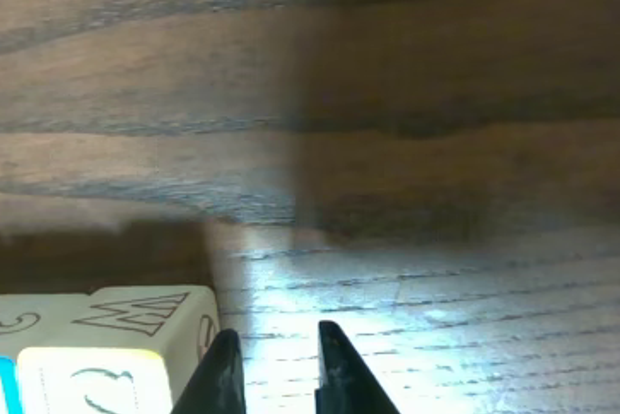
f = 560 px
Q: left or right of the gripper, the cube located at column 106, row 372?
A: left
